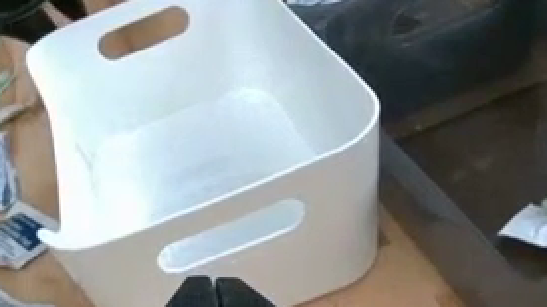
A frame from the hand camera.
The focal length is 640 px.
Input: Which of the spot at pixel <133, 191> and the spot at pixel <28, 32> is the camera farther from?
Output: spot at pixel <28, 32>
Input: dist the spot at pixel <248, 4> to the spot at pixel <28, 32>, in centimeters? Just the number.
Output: 16.5
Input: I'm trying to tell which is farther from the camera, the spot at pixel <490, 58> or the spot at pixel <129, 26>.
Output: spot at pixel <129, 26>
